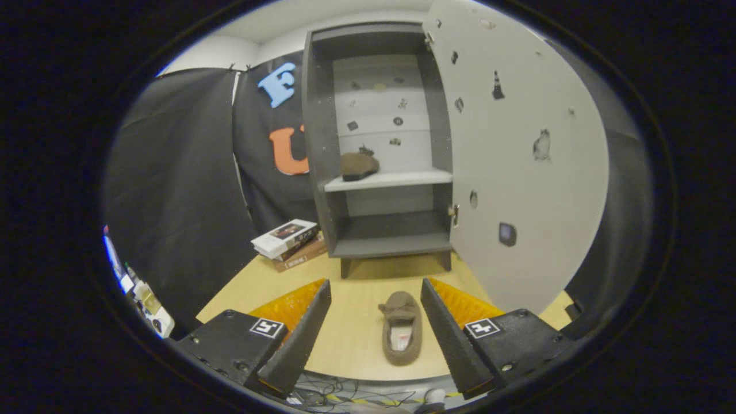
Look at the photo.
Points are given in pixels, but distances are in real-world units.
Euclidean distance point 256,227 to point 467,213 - 119.2 centimetres
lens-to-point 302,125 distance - 84.9 centimetres
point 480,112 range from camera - 23.9 centimetres
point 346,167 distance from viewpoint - 49.2 centimetres
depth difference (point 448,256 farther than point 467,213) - 22.4 centimetres
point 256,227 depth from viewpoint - 104.0 centimetres
